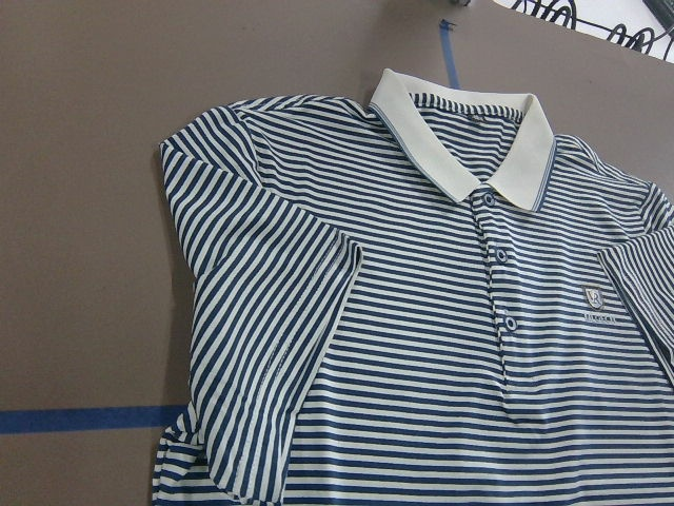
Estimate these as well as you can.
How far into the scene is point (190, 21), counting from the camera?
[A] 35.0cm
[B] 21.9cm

A

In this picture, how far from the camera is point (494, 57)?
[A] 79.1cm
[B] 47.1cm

B

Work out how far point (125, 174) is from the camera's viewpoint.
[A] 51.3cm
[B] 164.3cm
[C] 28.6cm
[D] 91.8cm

C

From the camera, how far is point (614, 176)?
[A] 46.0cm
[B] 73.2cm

A

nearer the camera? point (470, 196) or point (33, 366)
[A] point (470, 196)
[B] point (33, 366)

B

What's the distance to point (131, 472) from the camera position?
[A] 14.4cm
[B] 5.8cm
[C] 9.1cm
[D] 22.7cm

D

